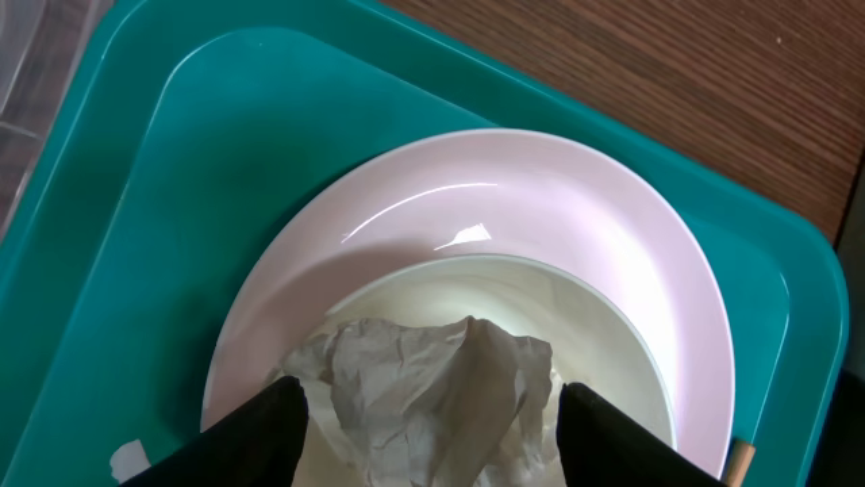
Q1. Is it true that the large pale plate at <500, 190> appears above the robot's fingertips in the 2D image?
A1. yes

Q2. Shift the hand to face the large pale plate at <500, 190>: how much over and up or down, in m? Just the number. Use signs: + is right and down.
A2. (+0.023, -0.024)

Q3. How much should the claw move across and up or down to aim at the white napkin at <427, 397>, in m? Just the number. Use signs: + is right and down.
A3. (+0.000, -0.002)

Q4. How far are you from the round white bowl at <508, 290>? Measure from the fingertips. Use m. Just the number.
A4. 0.064

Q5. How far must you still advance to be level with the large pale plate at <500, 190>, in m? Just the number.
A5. 0.070

